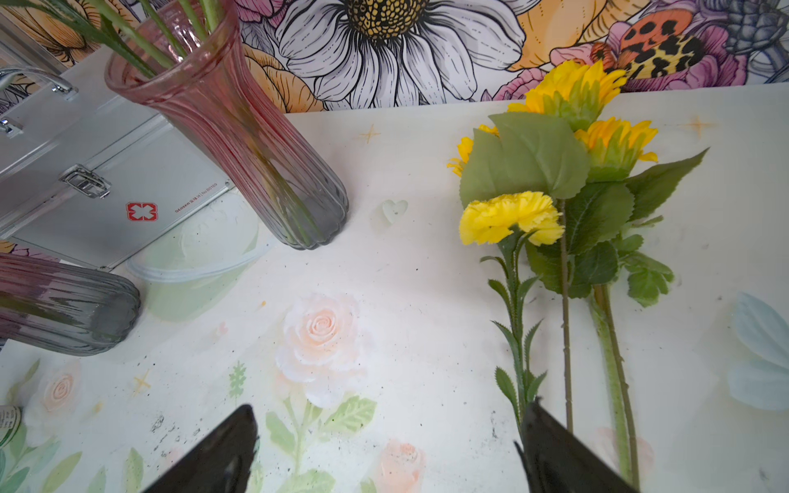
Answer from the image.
Going to the thin green stem near column 176, row 45 and then back again, does the gripper move rightward first, in the camera's view?
No

Split the photo with one vertical cut so the pink ribbed vase near column 209, row 96 and the big leaf near column 598, row 209 land in different parts: is the pink ribbed vase near column 209, row 96 in the left or right part?
Left

If I poke the right side of the big leaf near column 598, row 209, as seen in the image, does it move closer to the thin green stem near column 176, row 45?
Yes

